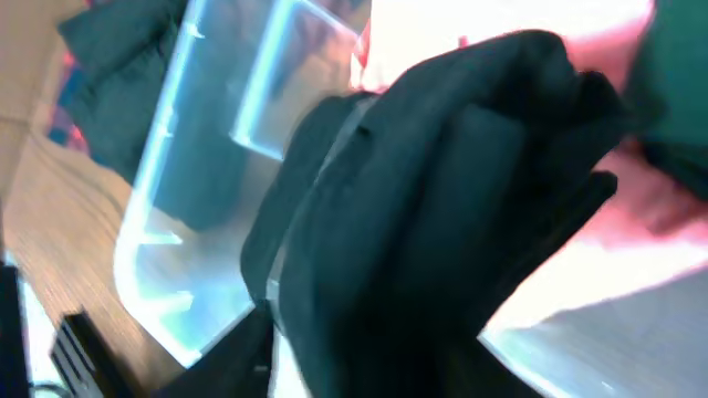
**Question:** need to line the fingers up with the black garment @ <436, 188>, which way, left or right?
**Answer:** I'm going with right.

